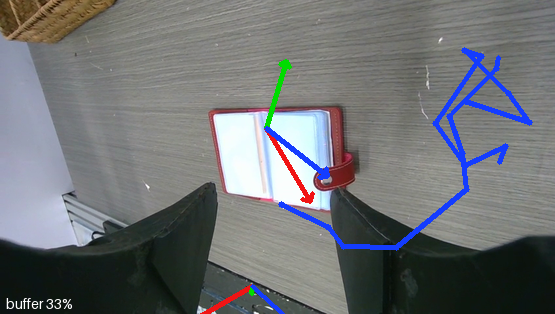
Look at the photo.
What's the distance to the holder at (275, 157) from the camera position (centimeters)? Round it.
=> ~29cm
